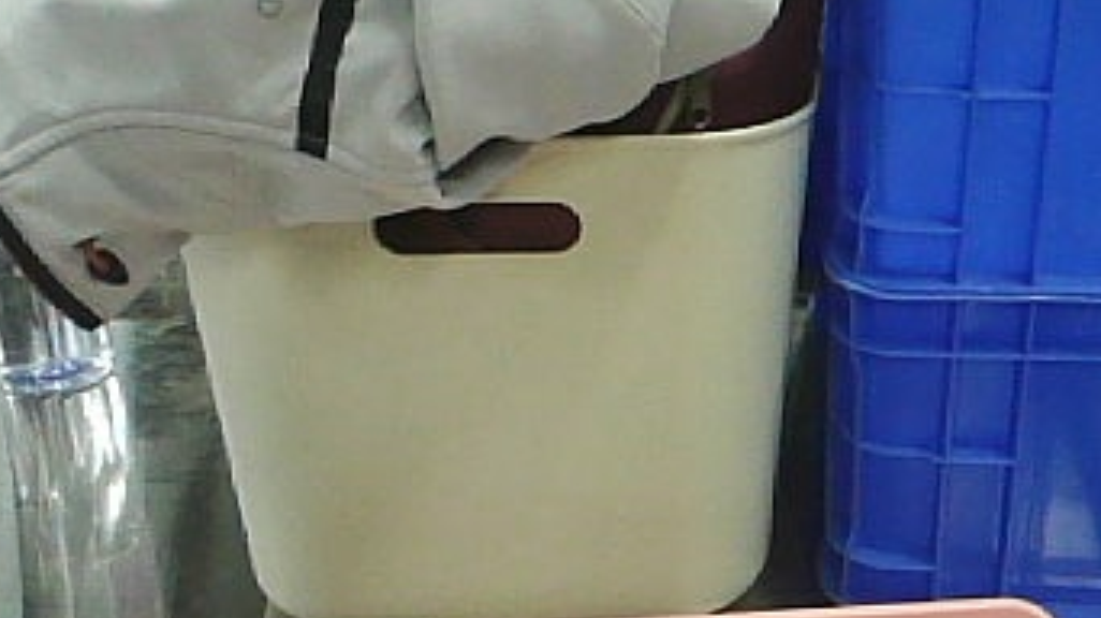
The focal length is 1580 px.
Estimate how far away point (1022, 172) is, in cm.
59.7
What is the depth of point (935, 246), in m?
0.613
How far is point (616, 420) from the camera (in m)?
0.635
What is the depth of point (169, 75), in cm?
47.6
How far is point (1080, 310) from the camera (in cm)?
61.8
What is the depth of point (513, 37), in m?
0.476
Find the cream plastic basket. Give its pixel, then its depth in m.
(555, 387), 0.626 m
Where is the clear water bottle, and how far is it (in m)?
(49, 349), 0.870 m
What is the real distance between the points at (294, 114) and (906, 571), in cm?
33.5
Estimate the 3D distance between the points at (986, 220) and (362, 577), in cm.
29.7
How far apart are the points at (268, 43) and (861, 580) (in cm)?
35.2
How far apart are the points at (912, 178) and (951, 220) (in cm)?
2.2
